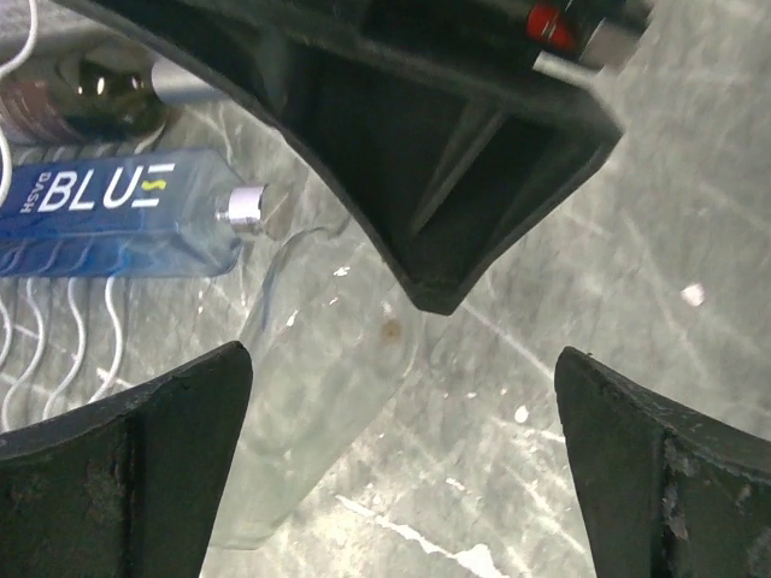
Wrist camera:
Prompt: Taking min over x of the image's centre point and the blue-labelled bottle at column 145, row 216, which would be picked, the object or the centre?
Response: The object

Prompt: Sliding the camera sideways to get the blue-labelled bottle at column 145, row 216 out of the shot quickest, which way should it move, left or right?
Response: Right

